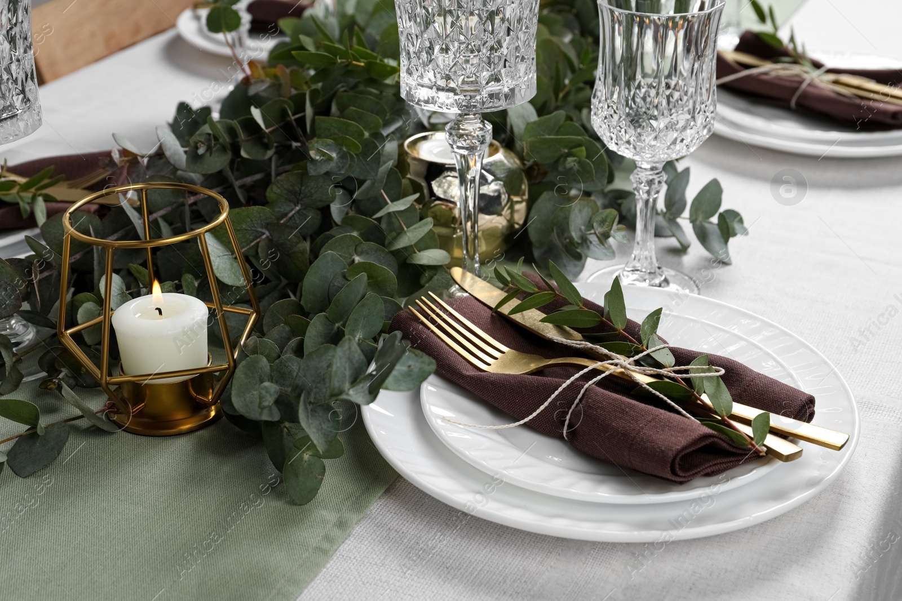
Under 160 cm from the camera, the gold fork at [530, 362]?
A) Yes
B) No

A

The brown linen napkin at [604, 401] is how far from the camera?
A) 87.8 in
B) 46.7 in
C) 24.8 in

C

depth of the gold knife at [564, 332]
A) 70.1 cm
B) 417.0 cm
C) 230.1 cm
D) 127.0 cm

A

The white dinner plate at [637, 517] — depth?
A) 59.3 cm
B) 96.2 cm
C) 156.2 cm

A

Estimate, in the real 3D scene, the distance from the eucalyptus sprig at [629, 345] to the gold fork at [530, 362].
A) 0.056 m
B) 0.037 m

A

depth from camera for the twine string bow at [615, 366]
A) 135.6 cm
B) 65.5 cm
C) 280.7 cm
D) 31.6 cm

B

